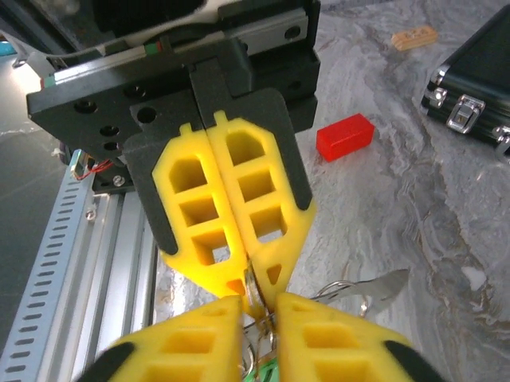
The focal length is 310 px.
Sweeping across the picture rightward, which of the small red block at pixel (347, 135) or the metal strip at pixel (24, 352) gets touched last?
The small red block.
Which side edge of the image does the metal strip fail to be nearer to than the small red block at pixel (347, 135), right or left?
Right.
